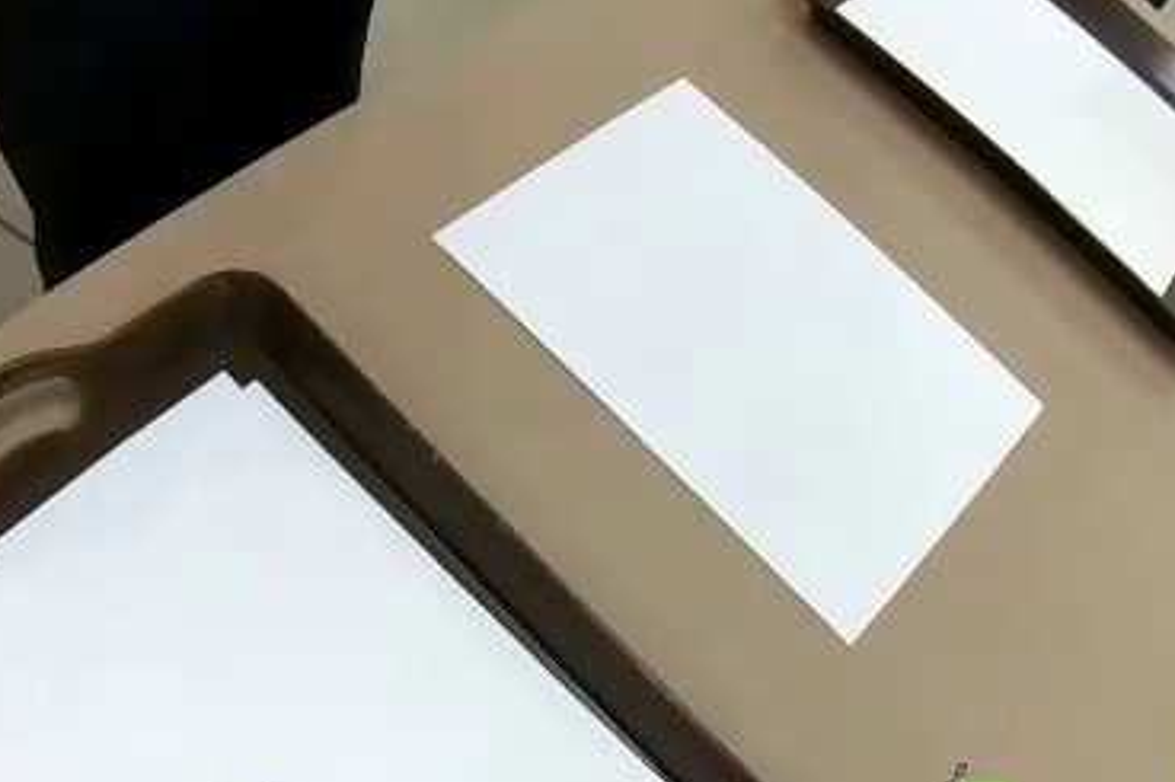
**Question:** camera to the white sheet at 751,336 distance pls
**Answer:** 61.2cm.

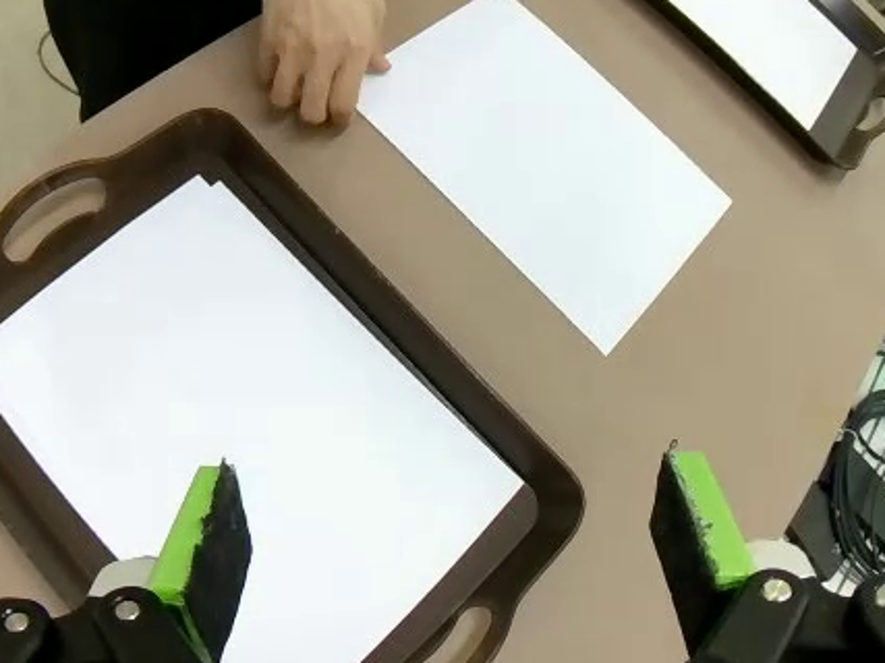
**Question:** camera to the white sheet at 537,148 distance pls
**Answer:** 60.8cm.

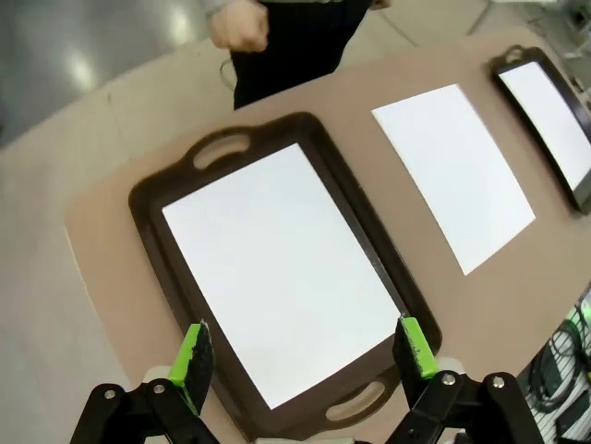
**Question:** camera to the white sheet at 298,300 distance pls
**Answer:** 42.0cm.

